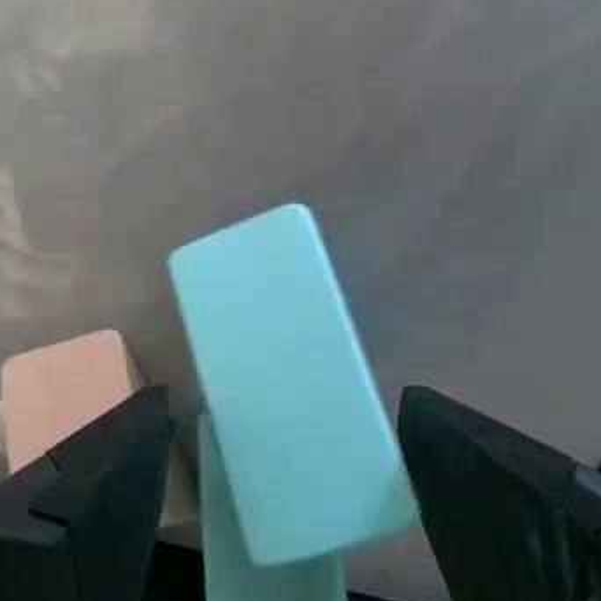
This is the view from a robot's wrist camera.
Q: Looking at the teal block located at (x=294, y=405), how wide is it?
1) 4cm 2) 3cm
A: 2)
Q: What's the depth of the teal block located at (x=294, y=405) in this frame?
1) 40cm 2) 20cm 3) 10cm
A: 3)
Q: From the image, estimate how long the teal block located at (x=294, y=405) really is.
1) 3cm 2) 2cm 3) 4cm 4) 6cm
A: 4)
